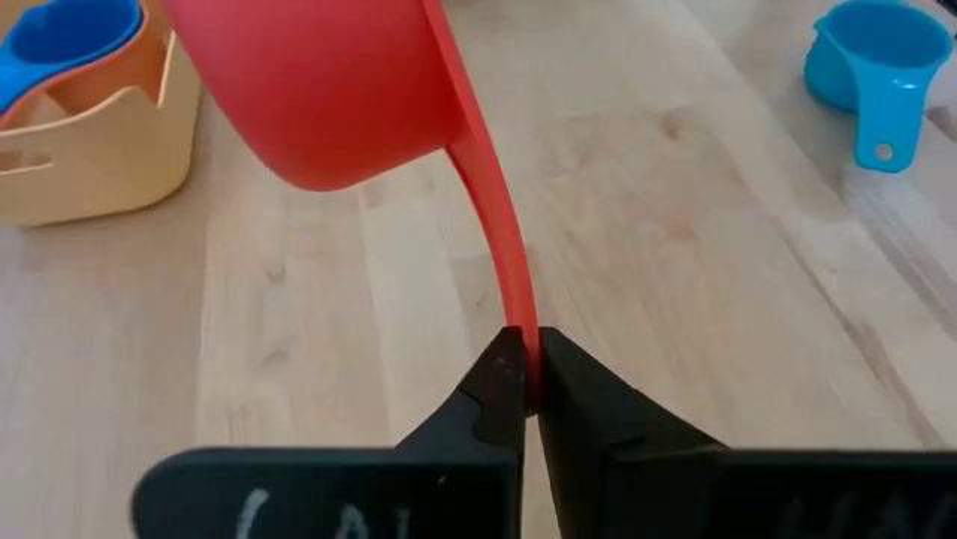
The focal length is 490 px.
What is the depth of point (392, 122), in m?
0.100
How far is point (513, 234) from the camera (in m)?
0.101
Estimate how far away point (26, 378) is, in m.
0.248
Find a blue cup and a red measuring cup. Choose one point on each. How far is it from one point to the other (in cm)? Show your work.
Blue cup: pixel (882, 45), depth ≈ 31.7 cm
Red measuring cup: pixel (334, 75), depth ≈ 9.2 cm
Offset in the image plane ≈ 31.4 cm
Depth offset = 31.7 - 9.2 = 22.5 cm
Total distance = sqrt(offset in the image plane^2 + depth offset^2) = sqrt(31.4^2 + 22.5^2) = 38.6 cm
